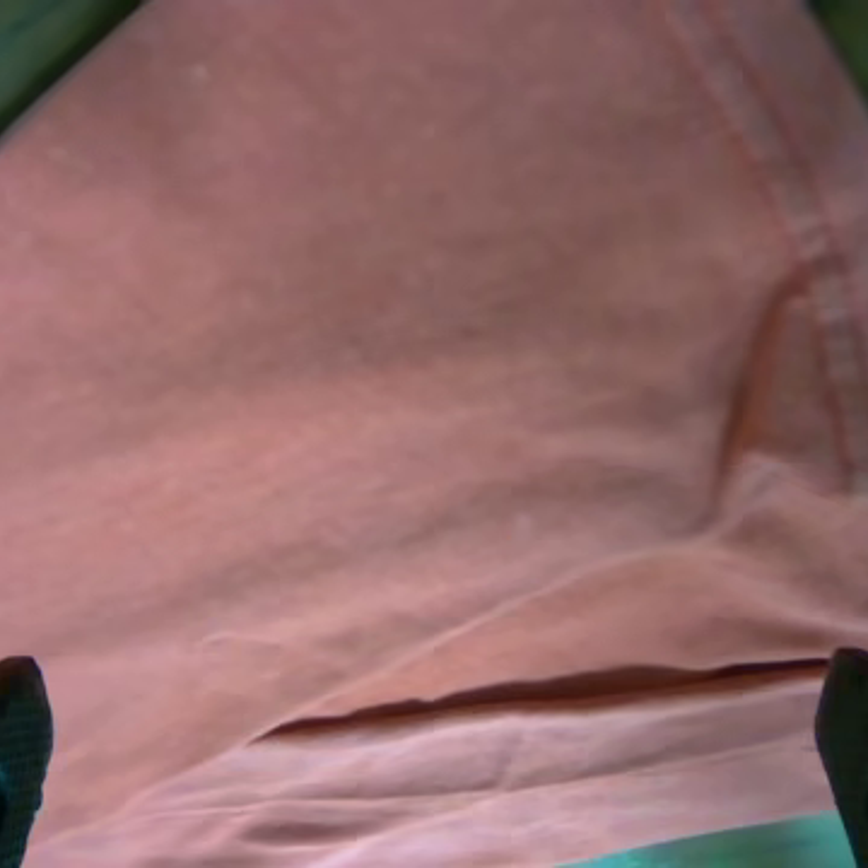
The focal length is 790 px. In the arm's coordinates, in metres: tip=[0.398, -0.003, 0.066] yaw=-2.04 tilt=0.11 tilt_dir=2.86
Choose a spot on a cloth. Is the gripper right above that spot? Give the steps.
Cloth: pixel (377, 408)
Spot straight below the gripper: (421, 408)
Gap right in the image ≈ -0.010 m
Gap up in the image ≈ -0.001 m
Image right, in the arm's axes = (cos(yaw), sin(yaw)) = (cos(-2.04), sin(-2.04)) = (-0.452, -0.892)
Image up, in the arm's axes = (-sin(yaw), cos(yaw)) = (0.892, -0.452)
Move = gap right · image right + gap up · image up = -0.010 · (-0.452, -0.892) + (-0.001) · (0.892, -0.452) = (0.004, 0.009) m
New position = tip + move = (0.398, -0.003) + (0.004, 0.009) = (0.402, 0.006) m
Distance to move = √(0.004² + 0.009²) = 0.010 m
Lined up (within 0.02 m)? 0.010 < 0.02, so yes
